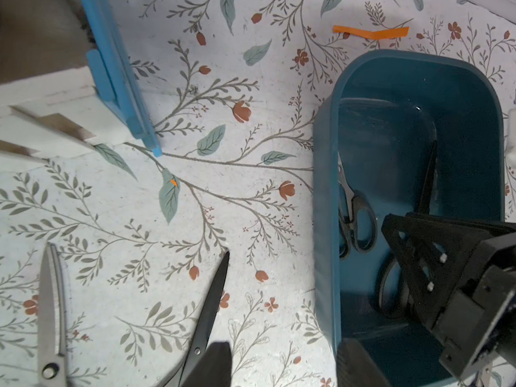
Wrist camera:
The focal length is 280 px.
Work out how the tool tip must move in its own frame to touch the dark teal storage box seen at [407, 99]. (Unit: mm) Roughly is fine. Say it as you would aloud.
Right by one hundred fifteen millimetres / up by forty-one millimetres / forward by two hundred thirty-two millimetres
